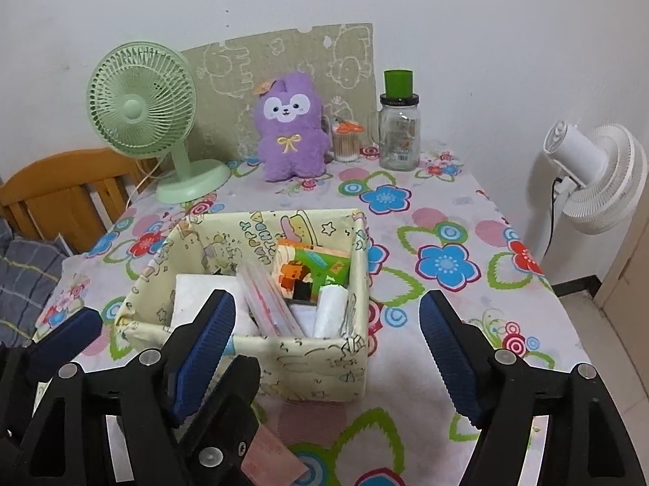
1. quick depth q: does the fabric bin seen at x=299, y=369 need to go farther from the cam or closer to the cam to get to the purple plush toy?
farther
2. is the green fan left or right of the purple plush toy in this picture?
left
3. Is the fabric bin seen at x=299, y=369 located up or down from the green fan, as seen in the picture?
down
